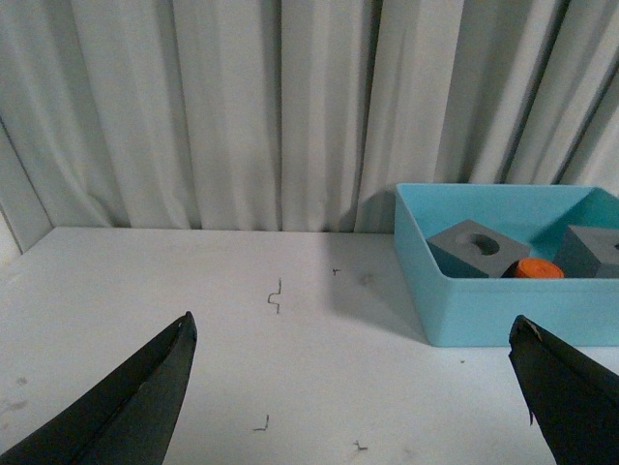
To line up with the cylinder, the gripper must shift right.
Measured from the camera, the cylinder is 42.7 cm away.
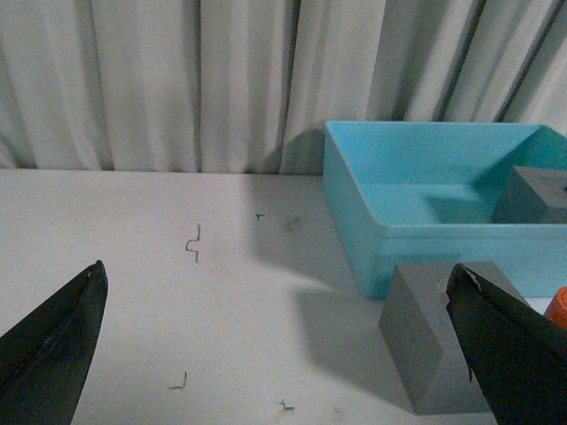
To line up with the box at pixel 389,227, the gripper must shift right.
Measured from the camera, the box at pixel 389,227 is 37.1 cm away.
